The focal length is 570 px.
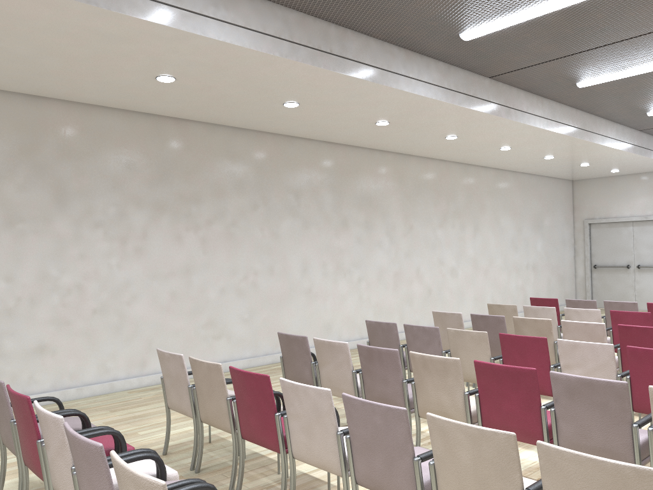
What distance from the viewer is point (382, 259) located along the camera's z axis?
33.9 feet

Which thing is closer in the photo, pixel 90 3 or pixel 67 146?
pixel 90 3

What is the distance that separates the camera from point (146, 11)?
445 centimetres

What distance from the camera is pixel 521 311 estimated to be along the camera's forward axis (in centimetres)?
1359

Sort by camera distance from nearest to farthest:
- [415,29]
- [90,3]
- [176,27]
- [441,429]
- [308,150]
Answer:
[441,429] < [90,3] < [176,27] < [415,29] < [308,150]

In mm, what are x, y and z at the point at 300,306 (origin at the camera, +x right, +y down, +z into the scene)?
(-411, 970, 8993)

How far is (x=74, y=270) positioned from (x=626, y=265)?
43.9 feet

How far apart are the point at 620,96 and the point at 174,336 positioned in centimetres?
764

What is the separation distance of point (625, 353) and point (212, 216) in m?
5.34

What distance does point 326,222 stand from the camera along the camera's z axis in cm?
941

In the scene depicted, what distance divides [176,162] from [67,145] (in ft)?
4.59

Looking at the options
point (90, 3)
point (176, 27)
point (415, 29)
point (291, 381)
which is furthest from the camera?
point (415, 29)

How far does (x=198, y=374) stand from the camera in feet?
13.6

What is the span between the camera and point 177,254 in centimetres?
758

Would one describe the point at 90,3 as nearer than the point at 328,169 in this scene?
Yes

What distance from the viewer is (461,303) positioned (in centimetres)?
1193

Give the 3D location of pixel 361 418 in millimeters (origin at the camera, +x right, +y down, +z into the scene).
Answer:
(179, 887, 2907)

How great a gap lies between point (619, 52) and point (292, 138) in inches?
183

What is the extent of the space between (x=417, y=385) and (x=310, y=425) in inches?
49.2

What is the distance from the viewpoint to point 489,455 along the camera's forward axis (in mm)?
2374

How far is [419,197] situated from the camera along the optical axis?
11079 mm

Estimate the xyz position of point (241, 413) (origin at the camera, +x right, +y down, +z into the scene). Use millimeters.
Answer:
(-574, 1134, 3814)

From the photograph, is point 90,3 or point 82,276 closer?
point 90,3
